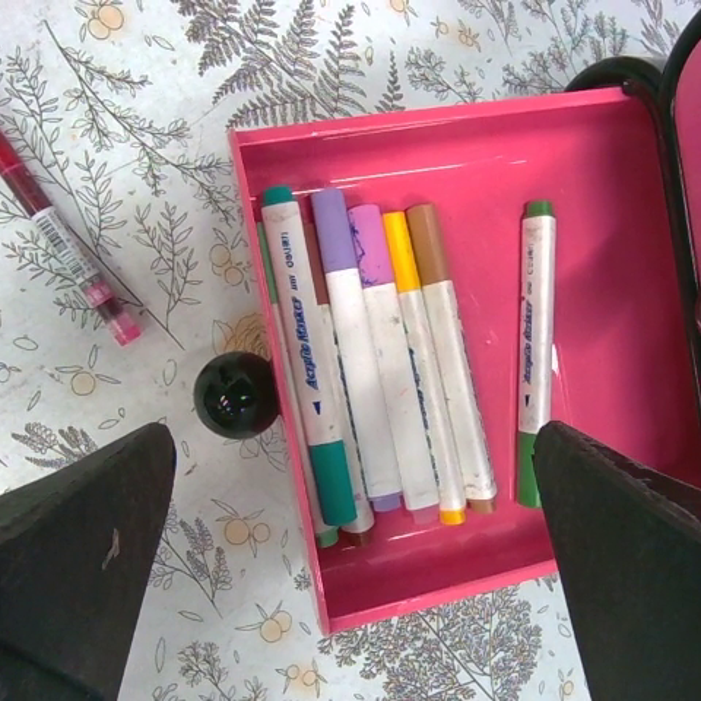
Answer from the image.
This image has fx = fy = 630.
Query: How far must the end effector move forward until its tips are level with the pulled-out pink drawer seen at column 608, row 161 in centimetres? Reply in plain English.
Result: The forward distance from the fingertips along the approach axis to the pulled-out pink drawer seen at column 608, row 161 is 14.3 cm.
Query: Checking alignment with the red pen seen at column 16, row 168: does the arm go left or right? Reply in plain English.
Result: For alignment with the red pen seen at column 16, row 168, the direction of travel is left.
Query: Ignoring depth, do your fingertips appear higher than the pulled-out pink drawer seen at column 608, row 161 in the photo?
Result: No.
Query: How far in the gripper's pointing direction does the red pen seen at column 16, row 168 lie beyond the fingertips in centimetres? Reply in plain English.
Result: The red pen seen at column 16, row 168 lies ahead of the gripper tips, along the gripper axis, by 12.2 cm.
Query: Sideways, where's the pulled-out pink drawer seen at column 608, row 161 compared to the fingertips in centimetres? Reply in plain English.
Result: The horizontal offset in the image from the tool tip to the pulled-out pink drawer seen at column 608, row 161 is 10.3 cm to the right.
